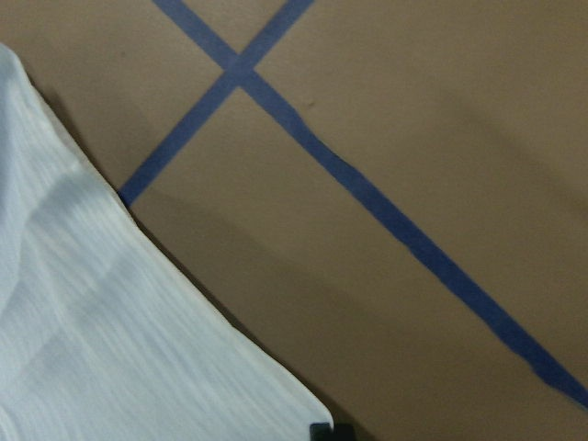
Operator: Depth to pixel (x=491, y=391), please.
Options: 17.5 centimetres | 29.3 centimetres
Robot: 17.5 centimetres
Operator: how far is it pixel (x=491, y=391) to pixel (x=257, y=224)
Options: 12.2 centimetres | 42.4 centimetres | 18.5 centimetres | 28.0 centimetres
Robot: 12.2 centimetres
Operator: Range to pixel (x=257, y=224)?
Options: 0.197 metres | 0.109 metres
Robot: 0.197 metres
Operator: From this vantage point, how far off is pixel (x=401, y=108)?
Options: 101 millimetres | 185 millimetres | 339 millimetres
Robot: 185 millimetres
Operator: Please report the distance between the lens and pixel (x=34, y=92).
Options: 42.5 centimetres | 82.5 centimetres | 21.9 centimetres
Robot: 21.9 centimetres
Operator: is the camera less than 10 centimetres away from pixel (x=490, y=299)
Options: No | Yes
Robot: No
